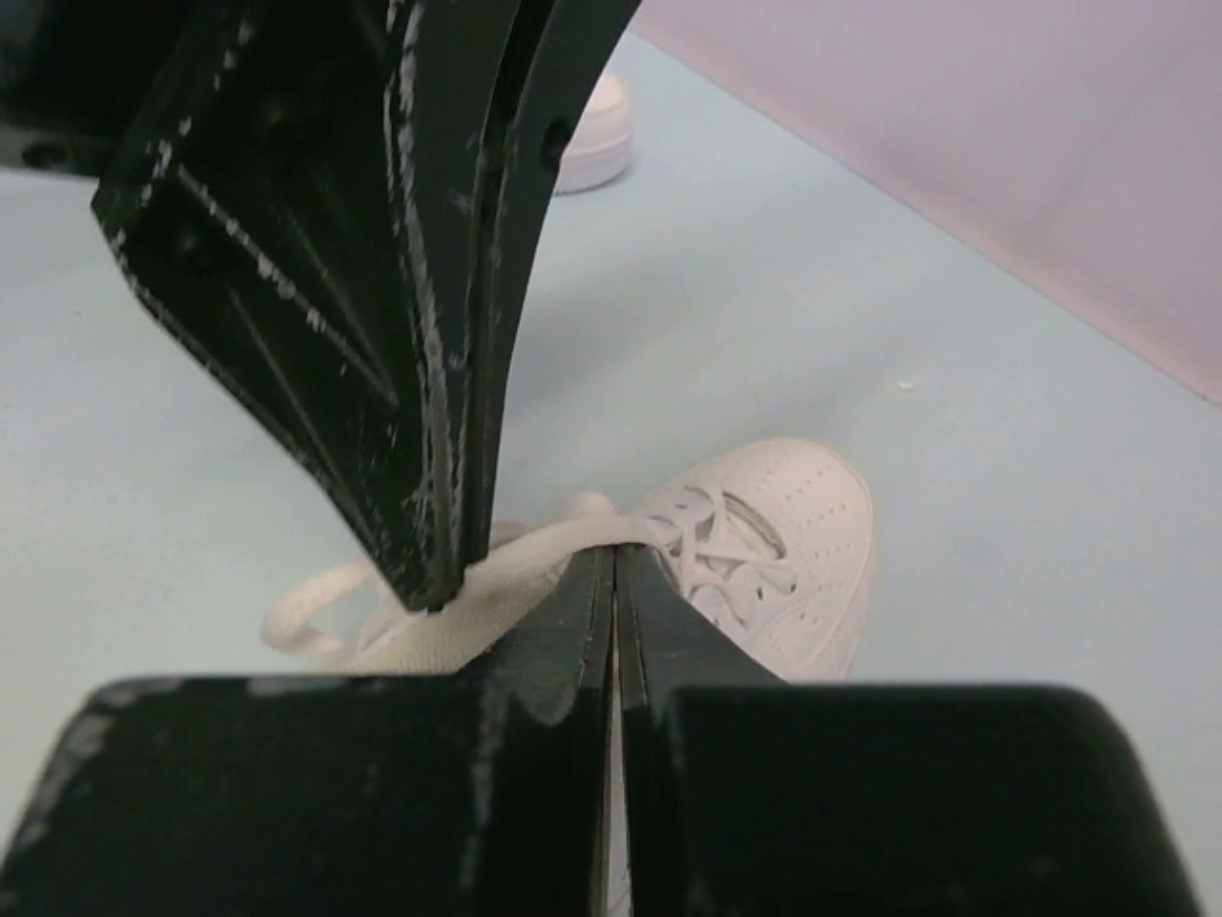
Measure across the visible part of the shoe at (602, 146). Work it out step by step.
Actual size ≈ 6.2 cm
Edges: (582, 190), (625, 96)
Size in pixels = √((625 − 582)² + (190 − 96)²) = 103 px
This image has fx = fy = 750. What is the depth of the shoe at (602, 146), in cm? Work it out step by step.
Distance from the camera = focal length × actual size ÷ size in pixels = 750 × 6.2 ÷ 103 = 45.1 cm
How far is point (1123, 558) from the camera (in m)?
0.36
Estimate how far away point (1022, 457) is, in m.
0.39
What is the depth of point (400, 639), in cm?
15.0
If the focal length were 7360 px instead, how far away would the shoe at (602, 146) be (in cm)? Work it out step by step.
Distance from the camera = focal length × actual size ÷ size in pixels = 7360 × 6.2 ÷ 103 = 443.0 cm
